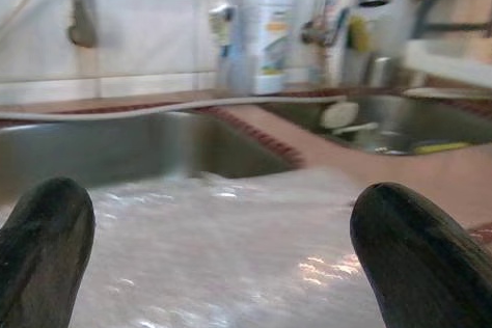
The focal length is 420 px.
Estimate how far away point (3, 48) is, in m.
0.649
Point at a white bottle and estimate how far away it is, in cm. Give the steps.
Pixel: (269, 1)
Edges: (245, 28), (290, 29)
Size in the image = sqrt((290 - 245)^2 + (29 - 28)^2) = 45 px
Real size ≈ 8.2 cm
Depth = focal length * real size / size in the image = 420 * 8.2 / 45 = 76.5 cm
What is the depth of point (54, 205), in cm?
8.6
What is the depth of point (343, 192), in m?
0.406
